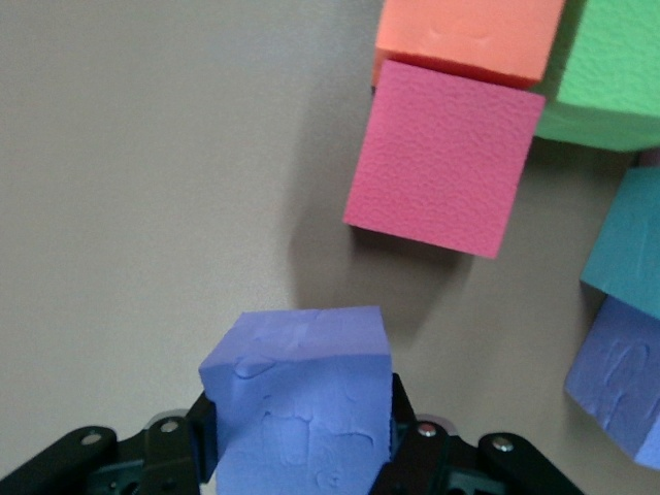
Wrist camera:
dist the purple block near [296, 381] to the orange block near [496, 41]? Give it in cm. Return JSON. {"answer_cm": 13.2}
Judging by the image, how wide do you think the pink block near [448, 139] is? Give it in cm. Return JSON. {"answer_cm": 5.7}
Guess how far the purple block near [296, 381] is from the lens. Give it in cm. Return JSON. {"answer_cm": 12.2}
